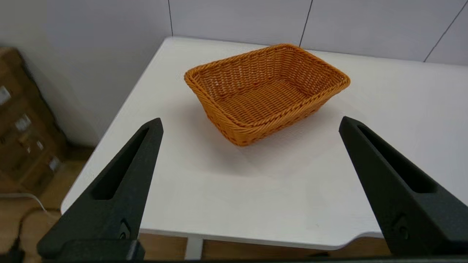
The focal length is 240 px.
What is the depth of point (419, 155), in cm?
47.1
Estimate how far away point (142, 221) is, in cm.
33.1
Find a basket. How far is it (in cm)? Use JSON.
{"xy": [260, 88], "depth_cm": 56.9}
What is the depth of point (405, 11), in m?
0.66
